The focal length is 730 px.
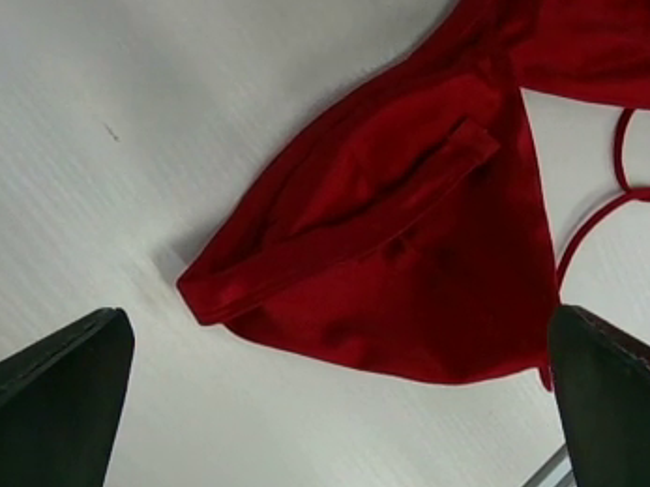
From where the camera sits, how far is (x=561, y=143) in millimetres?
350

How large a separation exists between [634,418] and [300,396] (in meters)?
0.23

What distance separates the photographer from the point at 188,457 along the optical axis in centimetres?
30.8

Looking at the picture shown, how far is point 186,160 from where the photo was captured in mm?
280

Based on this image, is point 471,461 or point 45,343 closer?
point 45,343

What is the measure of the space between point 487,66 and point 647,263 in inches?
6.49

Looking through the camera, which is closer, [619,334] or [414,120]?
[619,334]

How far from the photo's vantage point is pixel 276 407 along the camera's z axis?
12.59 inches

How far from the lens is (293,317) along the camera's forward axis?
278 mm

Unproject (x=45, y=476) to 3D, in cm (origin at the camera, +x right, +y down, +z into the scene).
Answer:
(-4.2, 3.5, 10.9)

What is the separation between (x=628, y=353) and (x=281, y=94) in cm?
20.3

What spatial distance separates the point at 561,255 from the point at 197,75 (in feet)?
0.66

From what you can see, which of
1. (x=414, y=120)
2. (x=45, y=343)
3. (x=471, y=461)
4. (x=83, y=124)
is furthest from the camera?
(x=471, y=461)

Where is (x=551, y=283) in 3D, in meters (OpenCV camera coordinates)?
(0.092, 0.016, 0.296)

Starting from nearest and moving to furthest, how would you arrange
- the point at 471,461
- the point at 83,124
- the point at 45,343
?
the point at 45,343
the point at 83,124
the point at 471,461

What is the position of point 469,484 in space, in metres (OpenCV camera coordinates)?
(0.074, 0.123, 0.375)

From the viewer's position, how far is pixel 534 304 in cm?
29.5

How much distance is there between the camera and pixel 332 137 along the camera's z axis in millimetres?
284

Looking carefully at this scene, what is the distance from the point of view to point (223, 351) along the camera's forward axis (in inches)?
11.96

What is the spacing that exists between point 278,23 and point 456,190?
0.328 ft

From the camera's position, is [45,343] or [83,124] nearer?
[45,343]

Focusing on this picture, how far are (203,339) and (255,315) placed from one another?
0.04 metres

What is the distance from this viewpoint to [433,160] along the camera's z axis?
301 mm
